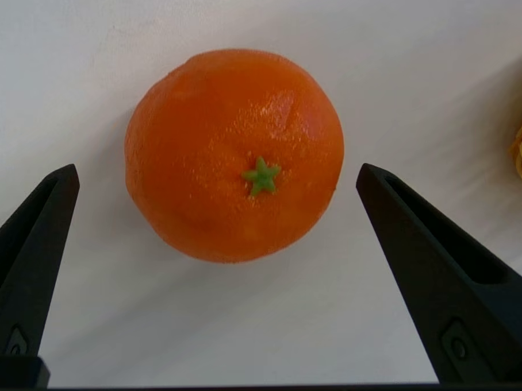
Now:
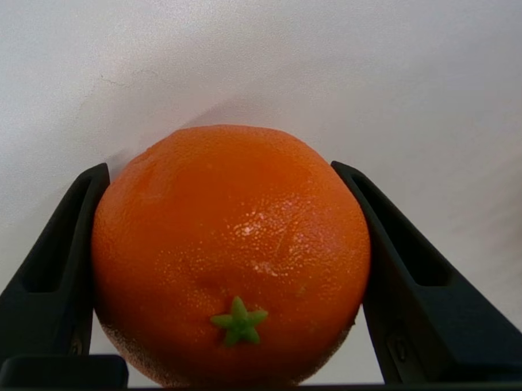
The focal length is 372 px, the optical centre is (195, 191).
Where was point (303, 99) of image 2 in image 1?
[282, 44]
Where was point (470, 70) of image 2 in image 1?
[418, 18]
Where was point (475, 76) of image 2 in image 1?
[422, 23]
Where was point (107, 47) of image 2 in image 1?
[118, 2]
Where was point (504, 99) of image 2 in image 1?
[447, 42]
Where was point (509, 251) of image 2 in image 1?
[462, 176]
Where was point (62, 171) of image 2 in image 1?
[83, 109]
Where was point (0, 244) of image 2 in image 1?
[30, 175]
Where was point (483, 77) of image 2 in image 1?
[429, 24]
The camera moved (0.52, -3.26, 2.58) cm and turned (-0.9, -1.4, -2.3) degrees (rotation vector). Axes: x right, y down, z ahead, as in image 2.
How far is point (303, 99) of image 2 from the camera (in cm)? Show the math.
Same point in image 1: (282, 44)
Lens distortion: small
Corrected for the turn = (282, 44) rotated by (0.9, 1.4, 2.3) degrees = (298, 40)
Shift in y = 40 - 99 = -59 px
Pixels from centre = 40 - 191 = -151 px
Depth = (focal length × move down - pixels from centre × move ahead) / shift = (372 × (-3.26) - (-151) × 2.58) / (-59) = (-1212.72 - (-389.58)) / (-59) = -823.14 / (-59) = 14.0 cm
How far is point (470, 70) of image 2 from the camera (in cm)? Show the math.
Same point in image 1: (418, 18)
Lens distortion: small
Corrected for the turn = (418, 18) rotated by (0.9, 1.4, 2.3) degrees = (439, 18)
Shift in y = 18 - 70 = -52 px
Pixels from centre = 18 - 191 = -173 px
Depth = (focal length × move down - pixels from centre × move ahead) / shift = (372 × (-3.26) - (-173) × 2.58) / (-52) = (-1212.72 - (-446.34)) / (-52) = -766.38 / (-52) = 14.7 cm
